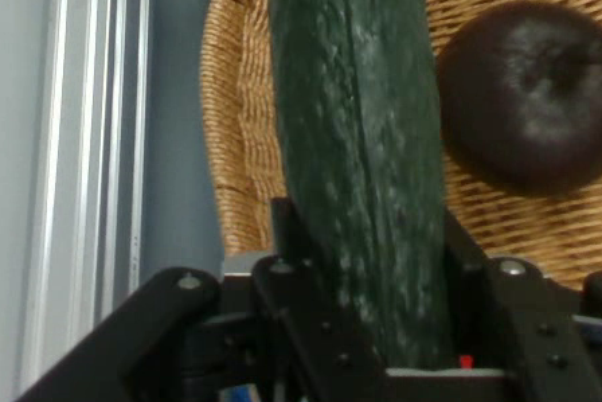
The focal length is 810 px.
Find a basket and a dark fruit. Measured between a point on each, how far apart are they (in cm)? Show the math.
Basket: pixel (246, 85), depth ≈ 40.4 cm
Dark fruit: pixel (538, 94), depth ≈ 32.0 cm
Gap in the image plane ≈ 11.2 cm
Depth gap = 40.4 − 32.0 = 8.4 cm
Distance = √(gap in the image plane² + depth gap²) = √(11.2² + 8.4²) = 14.0 cm
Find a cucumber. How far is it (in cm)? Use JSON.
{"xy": [354, 57], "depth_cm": 14.9}
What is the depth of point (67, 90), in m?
0.598
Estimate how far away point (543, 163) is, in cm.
31.8
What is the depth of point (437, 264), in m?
0.147
